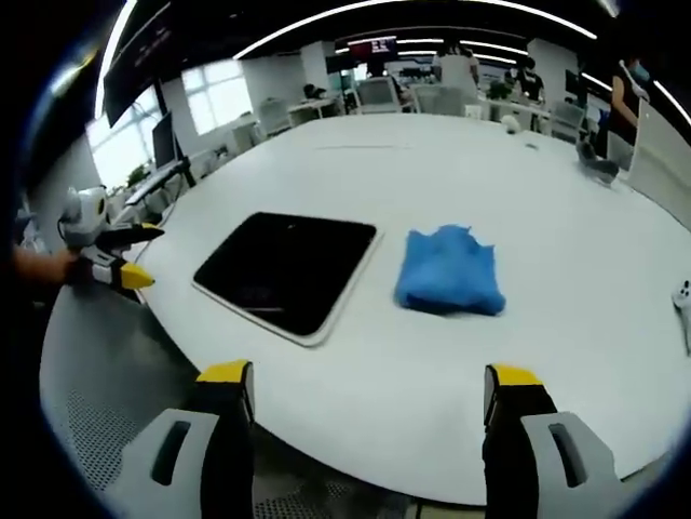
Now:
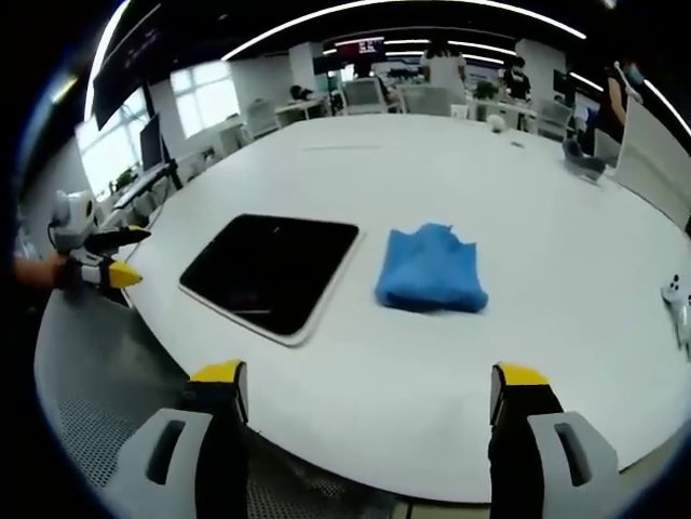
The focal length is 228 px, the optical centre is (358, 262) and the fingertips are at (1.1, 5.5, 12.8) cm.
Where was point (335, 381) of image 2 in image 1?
[351, 381]
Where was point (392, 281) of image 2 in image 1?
[412, 282]
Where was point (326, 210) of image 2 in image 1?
[343, 209]
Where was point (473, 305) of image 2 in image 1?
[491, 308]
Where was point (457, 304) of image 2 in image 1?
[475, 306]
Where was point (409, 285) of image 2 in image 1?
[429, 287]
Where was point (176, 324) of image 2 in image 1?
[189, 322]
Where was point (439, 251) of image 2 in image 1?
[458, 252]
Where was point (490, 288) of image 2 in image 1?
[507, 291]
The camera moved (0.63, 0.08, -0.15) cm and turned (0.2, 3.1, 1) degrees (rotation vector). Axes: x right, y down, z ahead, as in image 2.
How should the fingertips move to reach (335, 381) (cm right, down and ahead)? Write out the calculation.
Match in image 1: (351, 381)
Lens distortion: small
With the camera's turn undone = (351, 381) rotated by (-0.2, -3.1, -1) degrees = (341, 383)
Disparity in x = 341 - 335 = 6 px, too small to triangulate
Estimated depth: about 15.6 cm
Right of the camera: about -1.8 cm
Down from the camera: about 9.1 cm
From the fingertips = (right, down, depth) - fingertips = (-1.8, 9.1, 15.6) - (1.1, 5.5, 12.8) = (-2.9, 3.6, 2.8) cm
If I closed now, would that point be between the fingertips? no
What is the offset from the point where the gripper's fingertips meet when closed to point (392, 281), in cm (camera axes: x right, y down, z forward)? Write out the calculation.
Match in image 1: (412, 282)
Lens distortion: small
With the camera's turn undone = (412, 282) rotated by (-0.2, -3.1, -1) degrees = (399, 282)
Disparity in x = 399 - 392 = 7 px, too small to triangulate
Estimated depth: about 19.3 cm
Right of the camera = (x - centre x) * depth / focal length = (392 - 358) * 19.3 / 228 = 2.9 cm
Down from the camera = (y - centre y) * depth / focal length = (281 - 262) * 19.3 / 228 = 1.6 cm
From the fingertips = (right, down, depth) - fingertips = (2.9, 1.6, 19.3) - (1.1, 5.5, 12.8) = (1.8, -3.9, 6.5) cm
If I closed now, would that point be between the fingertips? no
